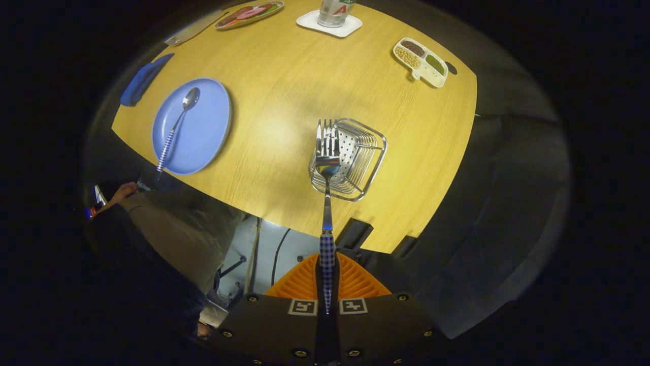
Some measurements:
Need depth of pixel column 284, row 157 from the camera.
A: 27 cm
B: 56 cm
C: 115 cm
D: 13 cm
A
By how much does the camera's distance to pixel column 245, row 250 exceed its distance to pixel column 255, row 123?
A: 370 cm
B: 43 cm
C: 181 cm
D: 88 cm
D
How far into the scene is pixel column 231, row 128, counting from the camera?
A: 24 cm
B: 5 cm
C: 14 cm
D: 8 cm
A
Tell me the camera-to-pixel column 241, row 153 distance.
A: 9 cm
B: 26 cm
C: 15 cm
B
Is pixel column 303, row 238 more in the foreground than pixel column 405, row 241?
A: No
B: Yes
A
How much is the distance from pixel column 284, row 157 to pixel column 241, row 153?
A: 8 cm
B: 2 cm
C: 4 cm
A
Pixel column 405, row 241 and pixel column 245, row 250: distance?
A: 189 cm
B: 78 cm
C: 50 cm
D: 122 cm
D
